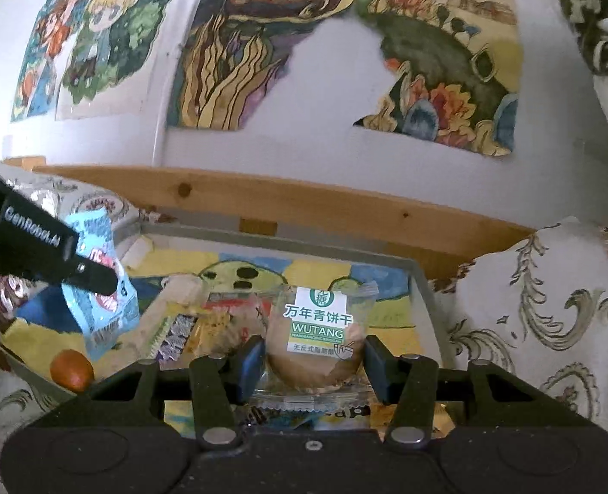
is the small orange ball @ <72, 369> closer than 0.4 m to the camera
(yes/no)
Yes.
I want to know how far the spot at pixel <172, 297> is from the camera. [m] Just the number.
0.25
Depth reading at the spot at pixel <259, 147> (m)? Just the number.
0.45
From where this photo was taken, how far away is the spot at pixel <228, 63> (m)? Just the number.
0.43
